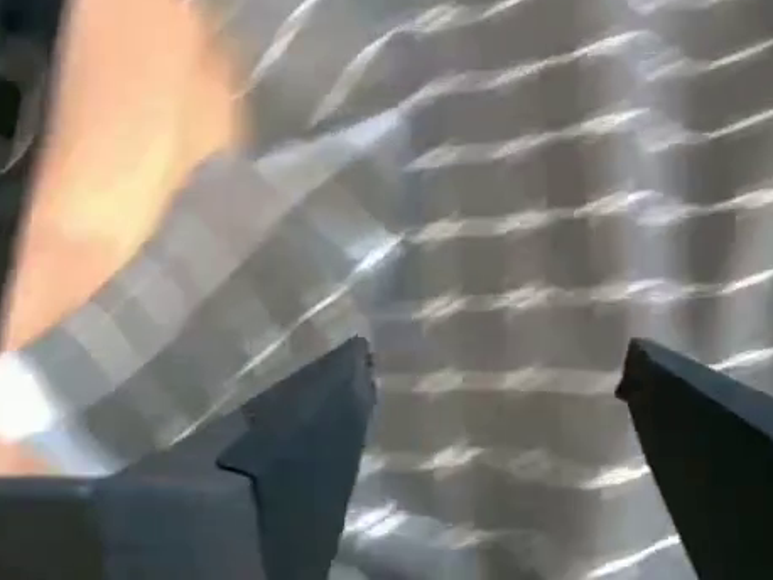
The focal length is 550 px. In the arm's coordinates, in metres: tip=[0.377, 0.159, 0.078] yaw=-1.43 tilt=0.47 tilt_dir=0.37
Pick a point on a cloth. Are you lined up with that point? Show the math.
Cloth: pixel (576, 161)
Going straight down, the gripper lands at: (523, 351)
Gap right in the image ≈ 0.022 m
Gap up in the image ≈ 0.076 m
Image right, in the arm's axes = (cos(yaw), sin(yaw)) = (cos(-1.43), sin(-1.43)) = (0.140, -0.990)
Image up, in the arm's axes = (-sin(yaw), cos(yaw)) = (0.990, 0.140)
Move = gap right × image right + gap up × image up = 0.022 × (0.140, -0.990) + 0.076 × (0.990, 0.140) = (0.078, -0.011) m
Target = tip + move = (0.377, 0.159) + (0.078, -0.011) = (0.455, 0.148) m
Length of the move = √(0.078² + (-0.011)²) = 0.079 m
Lined up (within 0.02 m)? 0.079 ≥ 0.02, so no
